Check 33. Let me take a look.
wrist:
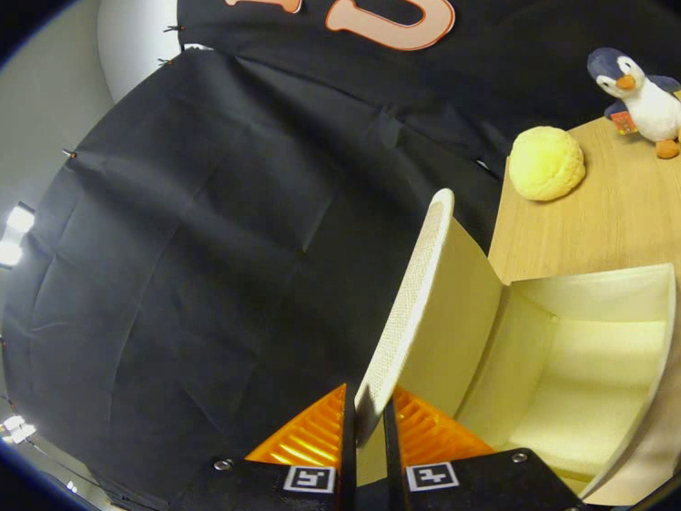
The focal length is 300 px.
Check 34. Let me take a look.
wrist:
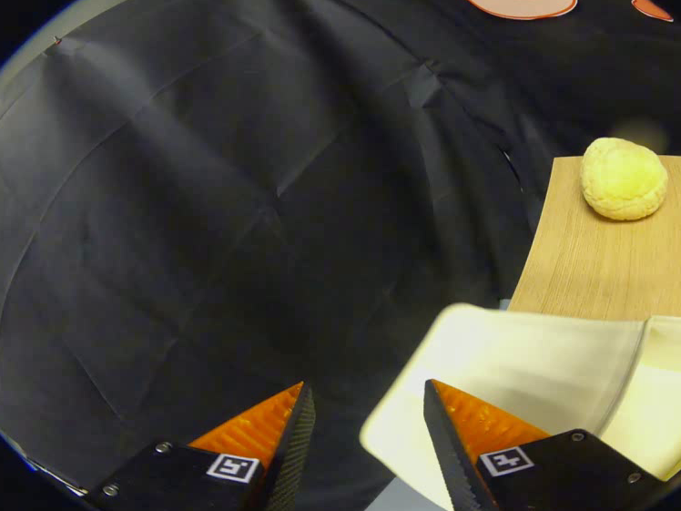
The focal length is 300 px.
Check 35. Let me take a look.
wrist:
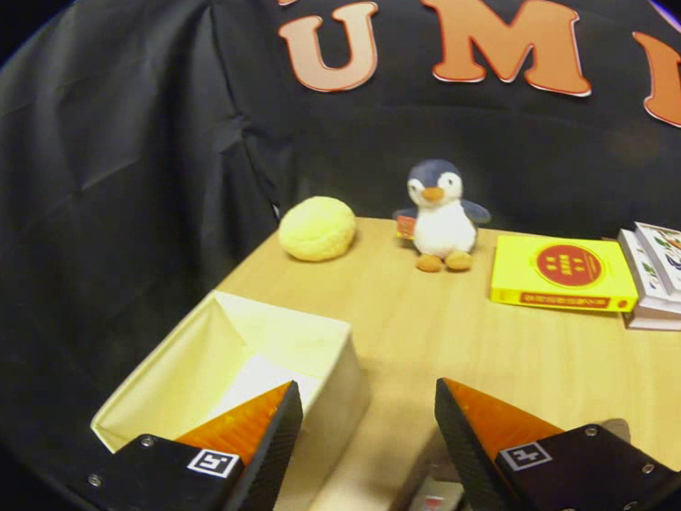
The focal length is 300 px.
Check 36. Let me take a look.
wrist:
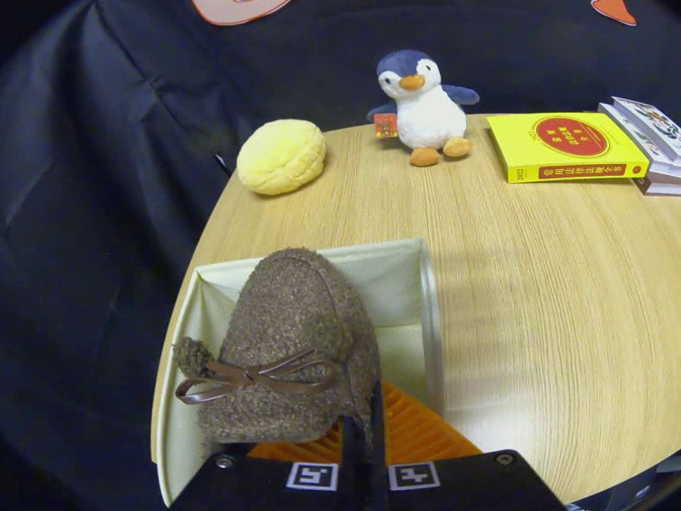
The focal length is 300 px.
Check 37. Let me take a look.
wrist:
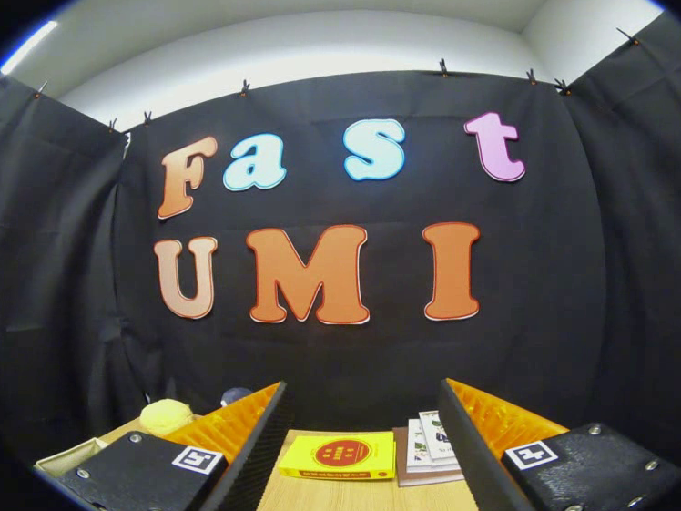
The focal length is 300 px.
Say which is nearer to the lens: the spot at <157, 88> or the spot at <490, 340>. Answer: the spot at <490, 340>
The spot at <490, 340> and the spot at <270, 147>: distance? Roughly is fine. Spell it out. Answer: thirty-six inches
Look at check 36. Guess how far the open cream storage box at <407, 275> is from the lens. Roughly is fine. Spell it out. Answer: eight inches
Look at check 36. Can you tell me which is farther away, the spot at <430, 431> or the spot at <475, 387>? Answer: the spot at <475, 387>
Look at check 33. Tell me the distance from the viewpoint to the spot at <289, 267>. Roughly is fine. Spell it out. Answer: thirty-one inches
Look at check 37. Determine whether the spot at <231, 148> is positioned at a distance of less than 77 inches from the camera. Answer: yes
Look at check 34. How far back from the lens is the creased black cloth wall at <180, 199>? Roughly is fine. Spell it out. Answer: eighteen inches
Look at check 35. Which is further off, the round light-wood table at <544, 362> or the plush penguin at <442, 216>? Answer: the plush penguin
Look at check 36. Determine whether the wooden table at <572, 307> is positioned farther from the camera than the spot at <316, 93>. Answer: no
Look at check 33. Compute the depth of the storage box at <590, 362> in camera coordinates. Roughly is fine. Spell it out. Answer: ten inches
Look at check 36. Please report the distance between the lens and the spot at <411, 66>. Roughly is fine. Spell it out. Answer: thirteen inches
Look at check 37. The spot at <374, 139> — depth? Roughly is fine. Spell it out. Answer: thirty-one inches
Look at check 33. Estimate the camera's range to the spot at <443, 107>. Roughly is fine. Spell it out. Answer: thirty-one inches
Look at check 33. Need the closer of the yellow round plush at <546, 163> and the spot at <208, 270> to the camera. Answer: the yellow round plush at <546, 163>
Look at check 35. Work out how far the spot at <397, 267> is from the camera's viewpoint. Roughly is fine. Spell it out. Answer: twenty-two inches
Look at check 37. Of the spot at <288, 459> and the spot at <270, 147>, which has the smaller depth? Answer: the spot at <288, 459>
